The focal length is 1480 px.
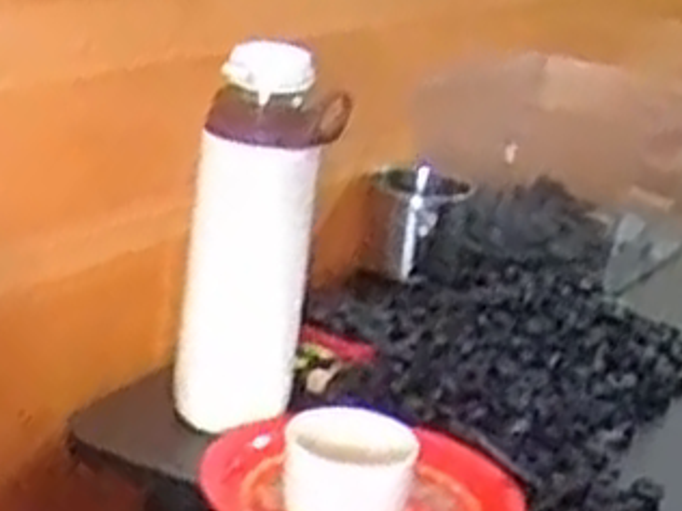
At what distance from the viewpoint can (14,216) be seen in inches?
34.18

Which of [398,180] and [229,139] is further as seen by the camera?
[398,180]

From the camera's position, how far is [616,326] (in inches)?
39.94

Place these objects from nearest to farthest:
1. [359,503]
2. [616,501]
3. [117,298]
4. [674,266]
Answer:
[359,503] → [616,501] → [117,298] → [674,266]

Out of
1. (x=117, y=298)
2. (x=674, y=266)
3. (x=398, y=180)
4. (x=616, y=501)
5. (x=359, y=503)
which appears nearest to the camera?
(x=359, y=503)

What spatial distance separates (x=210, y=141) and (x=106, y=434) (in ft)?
0.575

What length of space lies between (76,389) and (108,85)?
0.194 meters

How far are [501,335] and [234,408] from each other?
7.08 inches

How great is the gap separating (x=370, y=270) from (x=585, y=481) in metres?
0.345

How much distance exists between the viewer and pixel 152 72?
34.25 inches

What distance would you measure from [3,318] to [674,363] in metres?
0.459

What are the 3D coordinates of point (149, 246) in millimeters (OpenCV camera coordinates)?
(-122, -5, 938)

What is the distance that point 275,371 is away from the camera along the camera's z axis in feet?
2.866

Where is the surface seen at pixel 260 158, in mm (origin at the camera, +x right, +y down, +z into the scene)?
(-45, -54, 814)

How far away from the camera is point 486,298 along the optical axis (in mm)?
984

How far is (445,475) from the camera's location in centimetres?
83.8

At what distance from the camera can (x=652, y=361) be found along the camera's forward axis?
39.82 inches

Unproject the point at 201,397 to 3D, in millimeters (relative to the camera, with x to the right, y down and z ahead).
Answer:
(-82, 84, 870)

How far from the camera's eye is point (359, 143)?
4.115 feet

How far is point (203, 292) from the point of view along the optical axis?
0.857 meters

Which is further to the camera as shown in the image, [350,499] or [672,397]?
[672,397]

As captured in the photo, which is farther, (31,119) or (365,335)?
(365,335)

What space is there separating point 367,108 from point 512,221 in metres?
0.151
